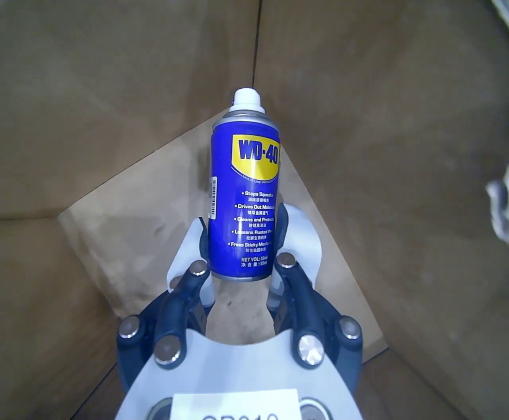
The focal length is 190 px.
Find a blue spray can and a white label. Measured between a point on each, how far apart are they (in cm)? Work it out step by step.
Blue spray can: pixel (244, 156), depth ≈ 10.0 cm
White label: pixel (278, 404), depth ≈ 4.9 cm
Difference across the image ≈ 7.9 cm
Depth difference = 10.0 - 4.9 = 5.1 cm
Distance = √(difference across the image² + depth difference²) = √(7.9² + 5.1²) = 9.4 cm
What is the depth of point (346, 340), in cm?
6.5
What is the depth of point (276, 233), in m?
0.112
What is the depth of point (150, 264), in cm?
18.1
